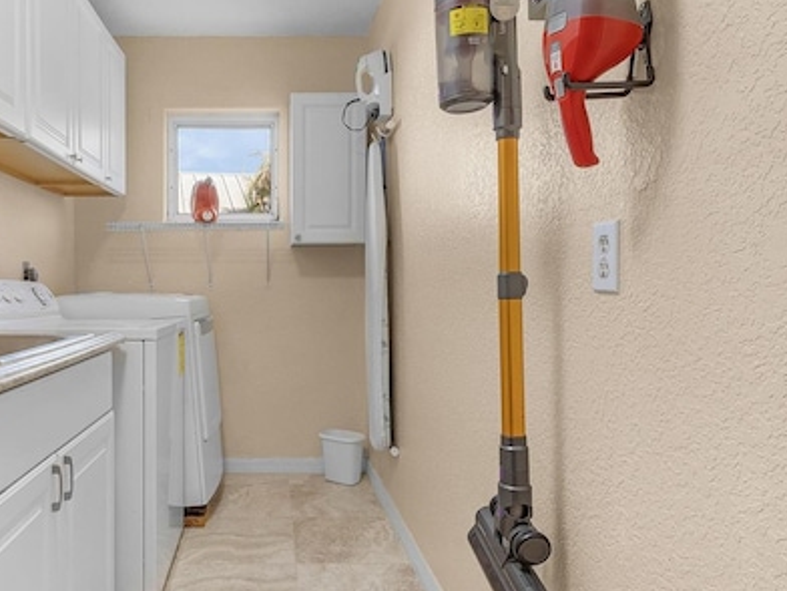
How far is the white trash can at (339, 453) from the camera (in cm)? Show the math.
Edge pixels: (342, 429), (342, 485)
Real size ~ 29.2 cm
Size in pixels = 485 - 429 = 56 px
Focal length ~ 640 px
Distance from the camera = focal length * real size / size in pixels = 640 * 29.2 / 56 = 333.7 cm
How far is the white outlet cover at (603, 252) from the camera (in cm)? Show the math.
Edge pixels: (605, 220), (605, 293)
Real size ~ 11.3 cm
Size in pixels = 293 - 220 = 73 px
Distance from the camera = focal length * real size / size in pixels = 640 * 11.3 / 73 = 99.1 cm
